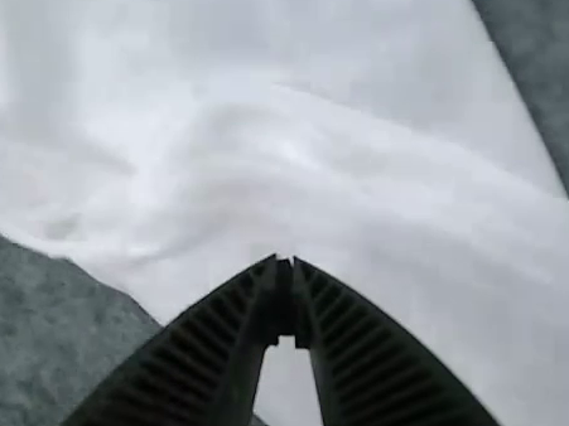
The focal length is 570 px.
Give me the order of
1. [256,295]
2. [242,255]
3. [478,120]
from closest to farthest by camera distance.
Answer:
[256,295] < [478,120] < [242,255]

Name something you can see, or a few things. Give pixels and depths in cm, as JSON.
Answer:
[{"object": "white shirt", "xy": [285, 85], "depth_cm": 14.3}]

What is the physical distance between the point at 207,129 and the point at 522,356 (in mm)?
118

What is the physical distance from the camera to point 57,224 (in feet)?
0.541

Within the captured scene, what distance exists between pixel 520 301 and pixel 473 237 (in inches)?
1.06

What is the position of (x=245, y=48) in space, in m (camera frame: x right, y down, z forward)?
(-0.009, -0.040, 0.139)

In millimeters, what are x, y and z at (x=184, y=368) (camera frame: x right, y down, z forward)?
(-17, 27, 99)

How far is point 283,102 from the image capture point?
14.4 centimetres

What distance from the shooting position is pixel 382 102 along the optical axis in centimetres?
14.2

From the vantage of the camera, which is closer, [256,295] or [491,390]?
[256,295]

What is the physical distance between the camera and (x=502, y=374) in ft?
0.589

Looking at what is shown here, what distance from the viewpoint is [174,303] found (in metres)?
0.175

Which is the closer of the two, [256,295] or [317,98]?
[256,295]

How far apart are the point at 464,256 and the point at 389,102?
0.050 meters

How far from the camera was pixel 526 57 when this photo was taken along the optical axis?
0.134 meters

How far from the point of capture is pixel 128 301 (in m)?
0.176

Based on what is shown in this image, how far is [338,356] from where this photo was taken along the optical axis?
10.1 cm

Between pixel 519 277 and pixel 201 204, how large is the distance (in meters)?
0.093
